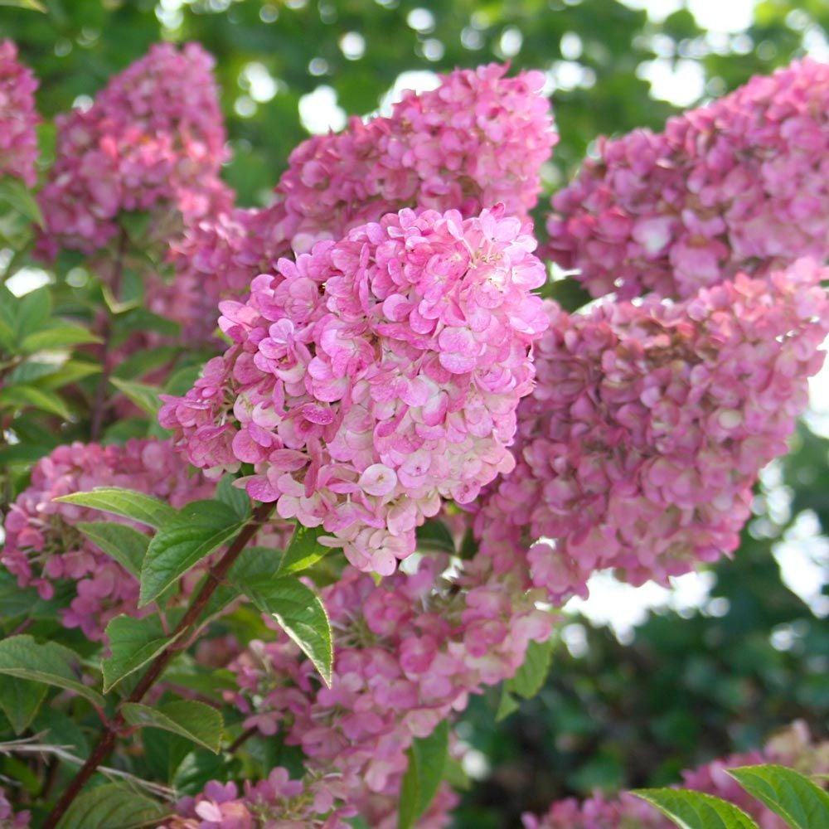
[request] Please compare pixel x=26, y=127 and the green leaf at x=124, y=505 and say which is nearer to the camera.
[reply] The closer one is the green leaf at x=124, y=505.
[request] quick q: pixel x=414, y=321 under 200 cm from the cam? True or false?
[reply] true
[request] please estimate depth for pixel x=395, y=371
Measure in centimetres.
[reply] Close to 81.9 cm.
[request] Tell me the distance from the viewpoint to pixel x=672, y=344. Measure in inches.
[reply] 40.4 in, roughly.
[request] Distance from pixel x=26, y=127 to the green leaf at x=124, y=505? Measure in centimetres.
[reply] They're about 43.7 cm apart.
